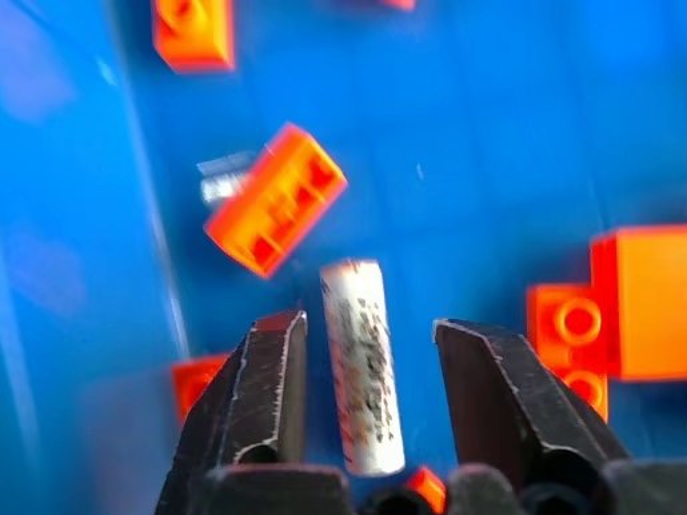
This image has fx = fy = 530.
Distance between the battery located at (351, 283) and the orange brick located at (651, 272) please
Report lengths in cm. They're about 6.8 cm apart.
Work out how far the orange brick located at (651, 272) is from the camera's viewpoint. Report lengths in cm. Around 11.7 cm.
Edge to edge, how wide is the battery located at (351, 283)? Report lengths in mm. 15 mm, roughly.
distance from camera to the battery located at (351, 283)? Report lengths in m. Roughly 0.130 m from the viewpoint.
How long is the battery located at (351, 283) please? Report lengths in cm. I'd guess 5.4 cm.
